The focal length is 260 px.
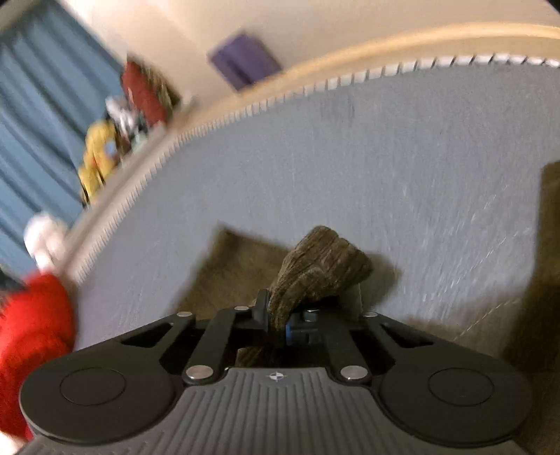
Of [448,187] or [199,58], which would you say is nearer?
[448,187]

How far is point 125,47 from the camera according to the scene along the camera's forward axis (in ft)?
2.902

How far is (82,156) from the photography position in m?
1.350

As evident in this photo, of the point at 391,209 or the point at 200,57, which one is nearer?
the point at 391,209

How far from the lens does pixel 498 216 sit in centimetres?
13.8

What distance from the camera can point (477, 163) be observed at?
16.9 cm

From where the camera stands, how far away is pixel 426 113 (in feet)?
0.795

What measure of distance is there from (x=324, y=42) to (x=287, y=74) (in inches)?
15.82

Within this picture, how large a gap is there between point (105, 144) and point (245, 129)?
0.961 m

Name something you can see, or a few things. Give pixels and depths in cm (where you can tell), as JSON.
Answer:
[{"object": "pant leg", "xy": [322, 269]}, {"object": "mattress", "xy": [403, 168], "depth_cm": 22.3}]

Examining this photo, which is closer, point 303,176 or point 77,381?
point 77,381

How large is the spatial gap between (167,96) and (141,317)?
1.111m

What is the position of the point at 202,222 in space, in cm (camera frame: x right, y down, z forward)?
(-12.5, -2.4, 42.3)

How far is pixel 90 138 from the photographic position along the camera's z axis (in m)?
1.048

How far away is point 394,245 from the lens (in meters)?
0.185

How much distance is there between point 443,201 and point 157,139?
1.251 m

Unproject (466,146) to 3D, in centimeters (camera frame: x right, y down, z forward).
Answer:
(17.3, -8.3, 18.6)

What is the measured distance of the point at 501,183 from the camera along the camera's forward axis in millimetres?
146
